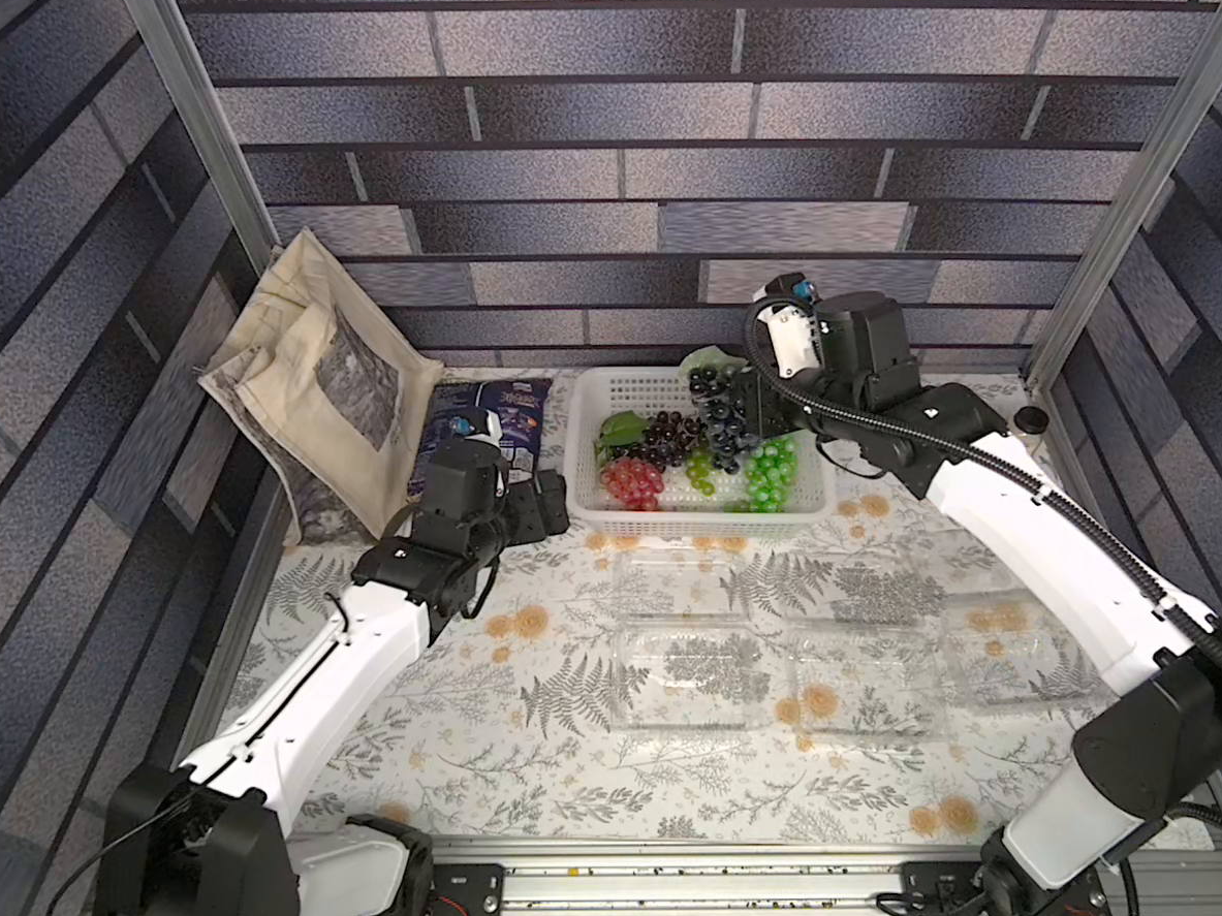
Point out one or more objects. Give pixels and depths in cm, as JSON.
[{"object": "beige canvas tote bag", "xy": [331, 397], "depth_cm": 96.0}]
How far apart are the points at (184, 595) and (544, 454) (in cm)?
49.1
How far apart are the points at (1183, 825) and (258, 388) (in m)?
1.12
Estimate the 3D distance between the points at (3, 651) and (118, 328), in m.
0.33
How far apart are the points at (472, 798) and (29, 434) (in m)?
0.56
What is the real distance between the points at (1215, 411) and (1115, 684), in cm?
59.5
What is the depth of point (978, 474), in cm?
52.2
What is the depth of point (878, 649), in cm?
93.4
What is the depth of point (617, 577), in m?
0.99
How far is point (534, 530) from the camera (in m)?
0.76
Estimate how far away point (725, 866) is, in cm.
79.3
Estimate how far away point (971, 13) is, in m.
0.86
